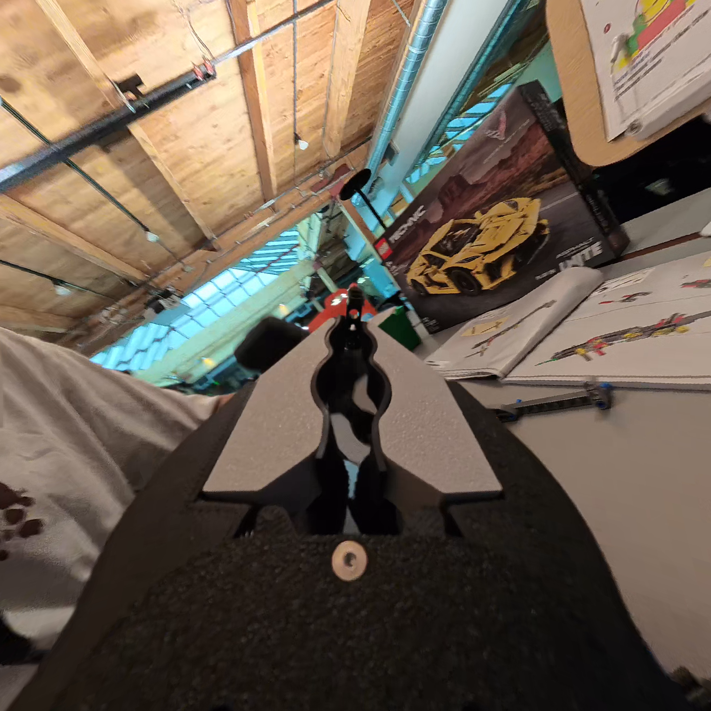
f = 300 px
In terms of distance to the camera, between the spot at pixel 377,534 and the open instruction booklet seen at 577,327 the larger belongs to the open instruction booklet seen at 577,327.
Of the two, the spot at pixel 13,68 and the spot at pixel 631,94, the farther is the spot at pixel 13,68.
The camera is separated from the white-clothed person seen at 77,442 by 309 mm.
